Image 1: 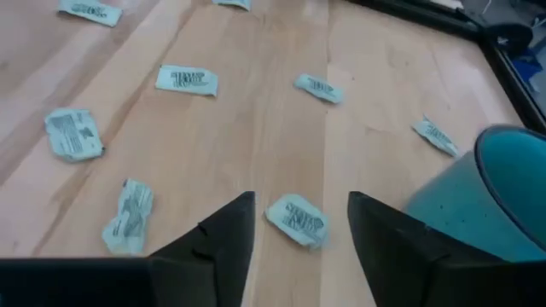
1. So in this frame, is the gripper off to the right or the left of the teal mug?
left
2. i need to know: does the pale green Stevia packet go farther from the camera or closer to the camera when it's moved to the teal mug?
closer
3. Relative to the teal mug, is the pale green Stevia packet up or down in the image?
up
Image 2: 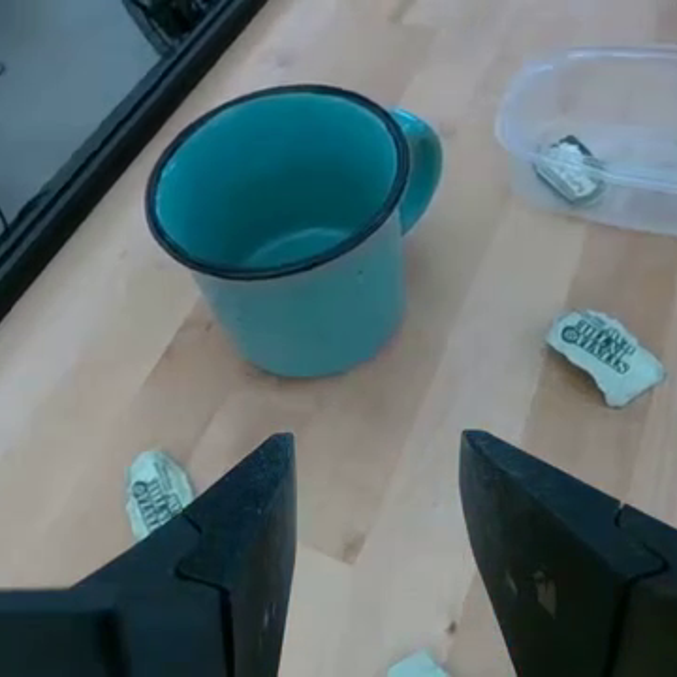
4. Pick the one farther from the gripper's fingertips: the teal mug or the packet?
the teal mug
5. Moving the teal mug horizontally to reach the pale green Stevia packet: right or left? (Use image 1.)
left
